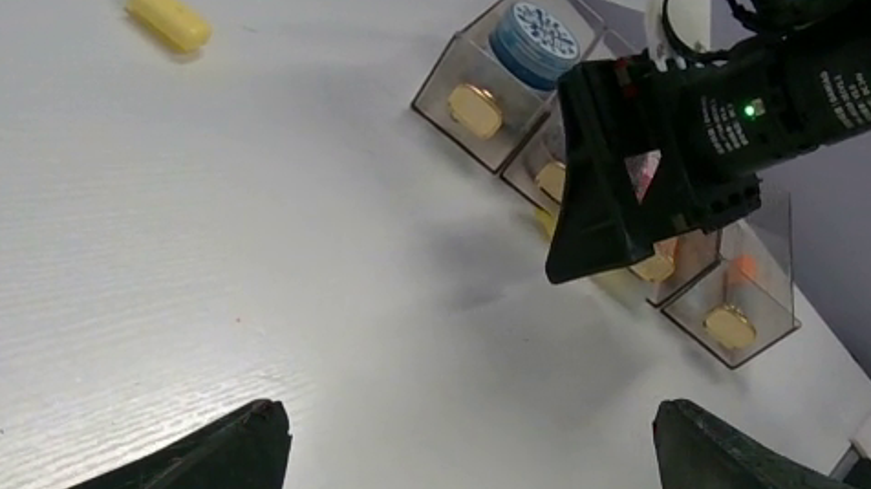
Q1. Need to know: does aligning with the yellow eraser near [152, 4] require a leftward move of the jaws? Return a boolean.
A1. True

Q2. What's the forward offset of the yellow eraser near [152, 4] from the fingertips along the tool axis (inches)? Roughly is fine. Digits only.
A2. 12

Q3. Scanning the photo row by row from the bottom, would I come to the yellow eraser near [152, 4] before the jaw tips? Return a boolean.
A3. False

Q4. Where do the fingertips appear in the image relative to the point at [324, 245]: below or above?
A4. Below

